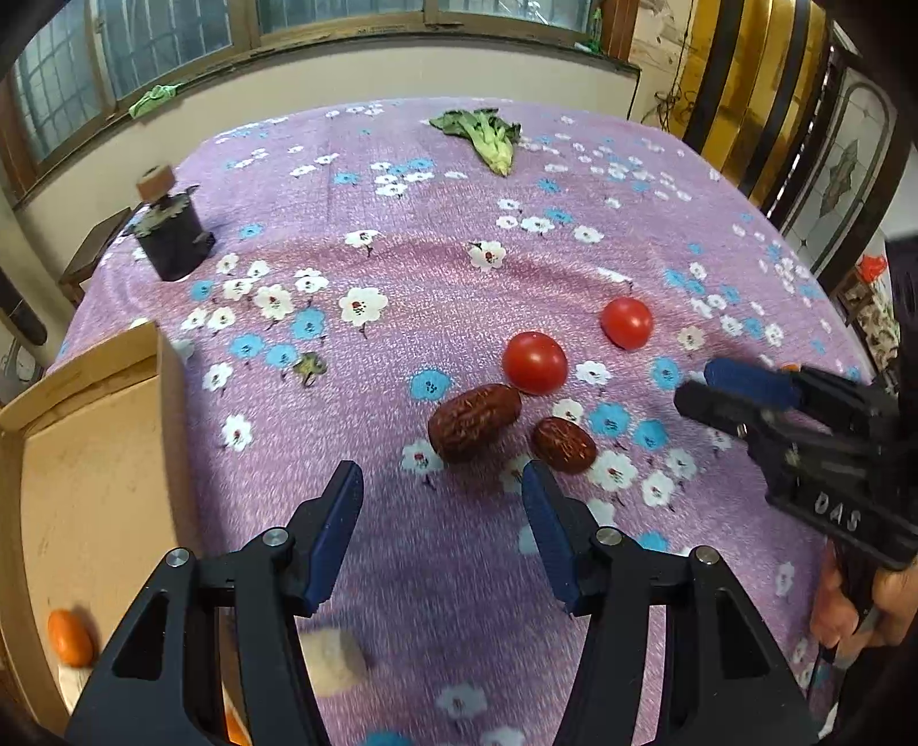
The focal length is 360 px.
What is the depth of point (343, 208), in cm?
26.4
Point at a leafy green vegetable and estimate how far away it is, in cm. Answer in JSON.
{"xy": [482, 137], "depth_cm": 31.8}
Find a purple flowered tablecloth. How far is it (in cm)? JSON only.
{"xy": [436, 275], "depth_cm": 21.3}
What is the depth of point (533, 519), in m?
0.101
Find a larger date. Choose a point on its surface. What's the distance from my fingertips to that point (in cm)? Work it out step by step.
Where the fingertips would meet: pixel (440, 469), depth ≈ 13.1 cm
Larger date: pixel (474, 422), depth ≈ 14.5 cm
Forward = object depth − fingertip depth = 14.5 − 13.1 = 1.4 cm
Right of the fingertips ≈ 1.4 cm
Down from the fingertips ≈ -1.6 cm
Distance = √(forward² + right² + down²) = √(1.4² + 1.4² + (-1.6)²) = 2.5 cm
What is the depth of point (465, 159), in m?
0.319
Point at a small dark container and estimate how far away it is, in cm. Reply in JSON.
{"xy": [172, 234], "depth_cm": 19.7}
